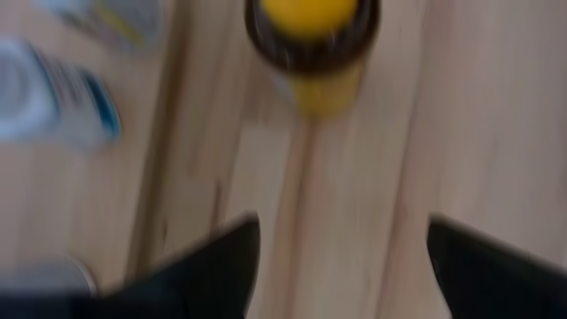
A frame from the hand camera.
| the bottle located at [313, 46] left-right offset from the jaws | left 1.4 centimeters |
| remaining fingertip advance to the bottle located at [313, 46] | 6.5 centimeters |
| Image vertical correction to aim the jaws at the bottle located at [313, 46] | up |
